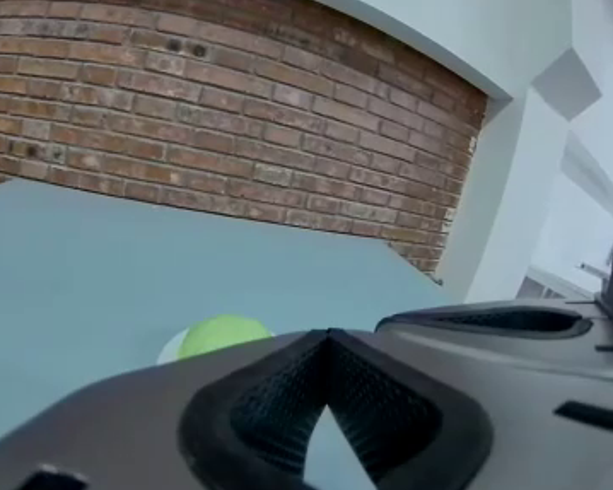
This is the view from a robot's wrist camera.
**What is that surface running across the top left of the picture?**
A brick wall

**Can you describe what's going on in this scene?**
A grey gripper with black textured pads reaches over a pale blue-grey surface. A bright green rounded item with a white edge beside it is partly hidden behind the gripper. Behind the surface are a reddish-brown brick wall and white walls.

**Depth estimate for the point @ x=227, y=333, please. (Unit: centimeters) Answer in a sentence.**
It's roughly 22.9 cm from the lens.

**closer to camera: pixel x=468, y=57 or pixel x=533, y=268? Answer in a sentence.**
Pixel x=468, y=57 is closer to the camera.

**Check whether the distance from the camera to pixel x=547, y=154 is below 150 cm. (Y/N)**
Y.

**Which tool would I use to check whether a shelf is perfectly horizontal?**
A spirit level

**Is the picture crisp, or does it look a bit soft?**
It looks a bit soft, with fine details slightly blurred.

